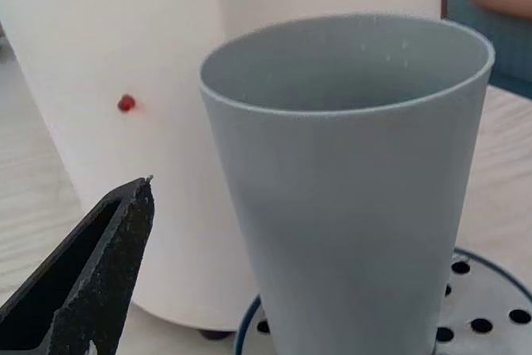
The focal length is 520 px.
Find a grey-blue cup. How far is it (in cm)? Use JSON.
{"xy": [346, 94], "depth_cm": 17.4}
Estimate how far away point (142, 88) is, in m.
0.190
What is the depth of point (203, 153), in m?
0.204
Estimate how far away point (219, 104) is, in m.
0.125
